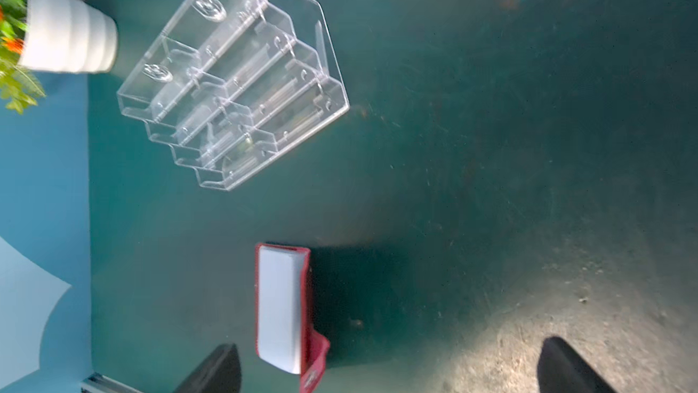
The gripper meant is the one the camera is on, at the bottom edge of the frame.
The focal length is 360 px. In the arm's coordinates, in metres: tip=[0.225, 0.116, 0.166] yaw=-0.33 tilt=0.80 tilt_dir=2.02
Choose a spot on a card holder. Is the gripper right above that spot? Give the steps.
Card holder: pixel (282, 304)
Spot straight below the gripper: (523, 271)
Gap right in the picture ≈ -0.202 m
Gap up in the picture ≈ -0.048 m
Picture right, in the arm's axes = (cos(yaw), sin(yaw)) = (cos(-0.33), sin(-0.33)) = (0.946, -0.324)
Picture up, in the arm's axes = (-sin(yaw), cos(yaw)) = (0.324, 0.946)
Move = gap right * picture right + gap up * picture up = -0.202 * (0.946, -0.324) + (-0.048) * (0.324, 0.946) = (-0.207, 0.020) m
New position = tip + move = (0.225, 0.116) + (-0.207, 0.020) = (0.018, 0.136) m
Distance to move = sqrt((-0.207)^2 + 0.020^2) = 0.208 m
Lined up (within 0.02 m)? 0.208 >= 0.02, so no
